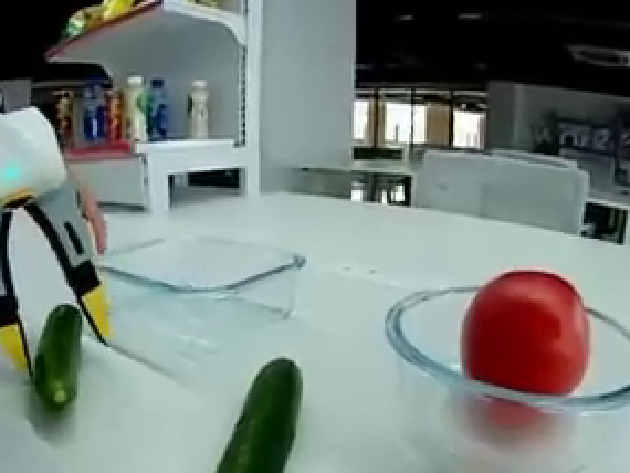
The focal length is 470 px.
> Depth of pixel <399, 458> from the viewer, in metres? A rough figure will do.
The camera is 0.23 m from pixel <399, 458>.
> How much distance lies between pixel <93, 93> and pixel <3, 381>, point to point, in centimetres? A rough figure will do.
Best guess: 112 cm.
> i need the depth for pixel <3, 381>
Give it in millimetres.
About 294 mm.
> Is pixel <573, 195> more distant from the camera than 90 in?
no
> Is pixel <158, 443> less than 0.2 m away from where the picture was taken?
no
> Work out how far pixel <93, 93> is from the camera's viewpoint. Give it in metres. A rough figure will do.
I'd say 1.20 m.
